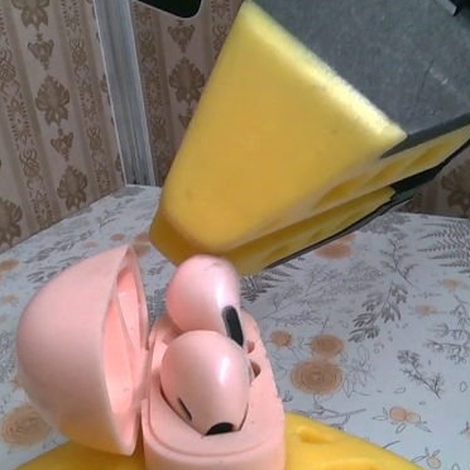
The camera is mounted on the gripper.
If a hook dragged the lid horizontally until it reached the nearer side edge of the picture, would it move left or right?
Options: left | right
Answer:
left
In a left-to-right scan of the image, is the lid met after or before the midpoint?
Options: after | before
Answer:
before
